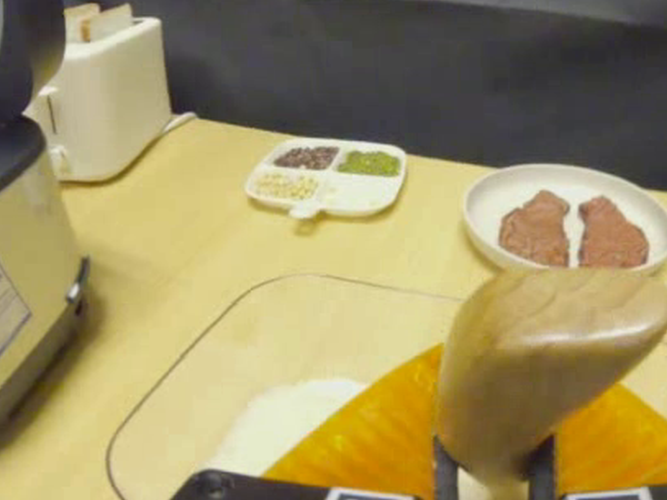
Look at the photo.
* **camera depth of the spot at (x=631, y=120):** 620 mm
* **closest to lens, the spot at (x=636, y=453) or the spot at (x=508, y=159):** the spot at (x=636, y=453)
* **camera proximity the spot at (x=356, y=469) vs the spot at (x=159, y=77):** the spot at (x=356, y=469)
* **the spot at (x=474, y=461) camera range:** 91 mm
* **depth to the spot at (x=405, y=261):** 433 mm
